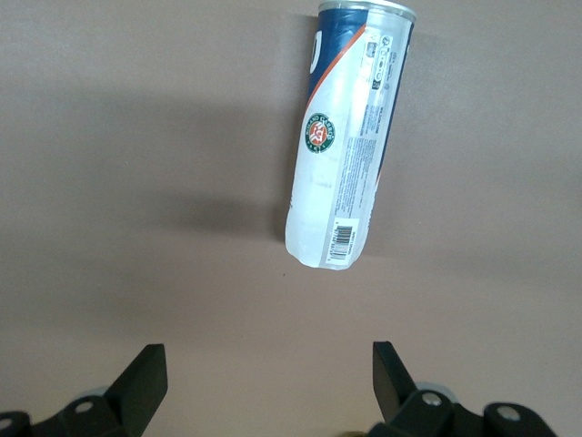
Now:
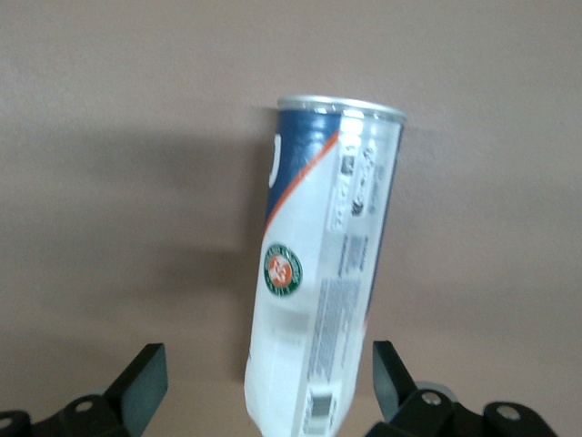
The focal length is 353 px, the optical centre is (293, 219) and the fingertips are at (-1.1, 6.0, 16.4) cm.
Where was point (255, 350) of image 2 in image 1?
[295, 198]
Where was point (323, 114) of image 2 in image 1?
[354, 9]
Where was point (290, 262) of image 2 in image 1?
[326, 125]
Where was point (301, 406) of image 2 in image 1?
[329, 234]
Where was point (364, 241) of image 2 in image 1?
[380, 110]
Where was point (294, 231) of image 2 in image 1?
[330, 101]
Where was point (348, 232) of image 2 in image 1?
[369, 102]
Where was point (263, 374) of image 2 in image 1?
[302, 212]
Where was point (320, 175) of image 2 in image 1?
[351, 57]
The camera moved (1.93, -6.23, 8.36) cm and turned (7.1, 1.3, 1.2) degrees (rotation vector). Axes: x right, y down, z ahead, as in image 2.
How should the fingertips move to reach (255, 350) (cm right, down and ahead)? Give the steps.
Same point in image 1: (295, 198)
Lens distortion: small
With the camera's turn undone = (295, 198) rotated by (-7.1, -1.3, -1.2) degrees = (287, 242)
Disparity in y = 242 - 350 = -108 px
Pixels from centre = 242 - 219 = 23 px
Depth = (focal length * move down - pixels from centre * move ahead) / disparity = (353 * (-6.23) - 23 * 8.36) / (-108) = (-2199.19 - 192.28) / (-108) = -2391.47 / (-108) = 22.1 cm
Right of the camera = (x - centre x) * depth / focal length = (255 - 293) * 22.1 / 353 = -2.4 cm
Down from the camera = (y - centre y) * depth / focal length = (350 - 219) * 22.1 / 353 = 8.2 cm
From the fingertips = (right, down, depth) - fingertips = (-2.4, 8.2, 22.1) - (-1.1, 6.0, 16.4) = (-1.3, 2.2, 5.7) cm
Between the fingers? no
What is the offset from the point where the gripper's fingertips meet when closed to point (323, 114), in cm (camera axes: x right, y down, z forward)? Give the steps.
Same point in image 1: (354, 9)
Lens distortion: small
With the camera's turn undone = (354, 9) rotated by (-7.1, -1.3, -1.2) degrees = (339, 64)
Disparity in y = 64 - 114 = -50 px
Pixels from centre = 64 - 219 = -155 px
Depth = (focal length * move down - pixels from centre * move ahead) / disparity = (353 * (-6.23) - (-155) * 8.36) / (-50) = (-2199.19 - (-1295.8)) / (-50) = -903.39 / (-50) = 18.1 cm
Right of the camera = (x - centre x) * depth / focal length = (323 - 293) * 18.1 / 353 = 1.5 cm
Down from the camera = (y - centre y) * depth / focal length = (114 - 219) * 18.1 / 353 = -5.4 cm
From the fingertips = (right, down, depth) - fingertips = (1.5, -5.4, 18.1) - (-1.1, 6.0, 16.4) = (2.6, -11.4, 1.7) cm
Between the fingers? no
